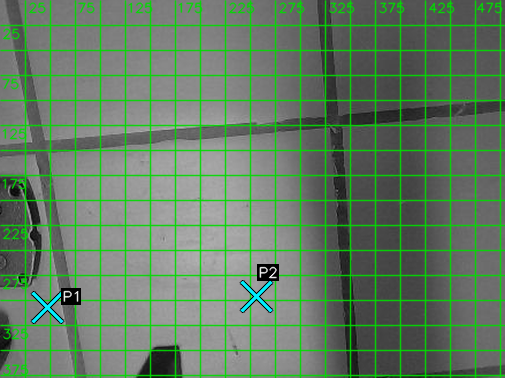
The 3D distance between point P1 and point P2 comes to 7 inches.
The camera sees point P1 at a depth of 19 inches.
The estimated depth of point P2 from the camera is 19 inches.
